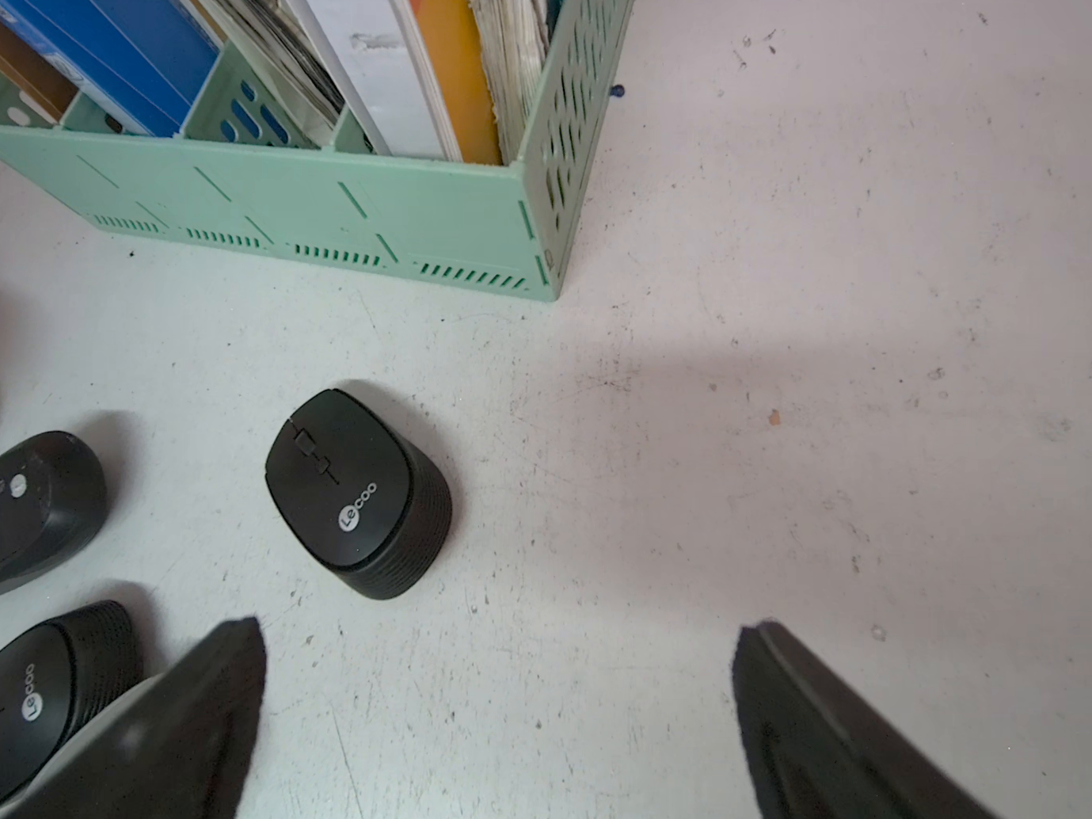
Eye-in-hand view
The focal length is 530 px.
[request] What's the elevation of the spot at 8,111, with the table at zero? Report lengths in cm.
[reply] It's 7.5 centimeters up.
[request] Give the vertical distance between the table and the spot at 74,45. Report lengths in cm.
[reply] Its height is 11.5 centimeters.
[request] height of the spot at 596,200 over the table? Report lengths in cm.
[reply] Its height is 0.0 centimeters.
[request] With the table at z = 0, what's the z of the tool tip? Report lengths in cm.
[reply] I'd estimate 12.9 centimeters.
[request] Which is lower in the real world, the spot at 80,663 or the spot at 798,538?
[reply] It's the spot at 798,538.
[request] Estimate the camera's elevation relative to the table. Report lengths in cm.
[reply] It's 23.4 centimeters up.
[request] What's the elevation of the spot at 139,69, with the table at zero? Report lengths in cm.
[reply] It's 9.9 centimeters up.
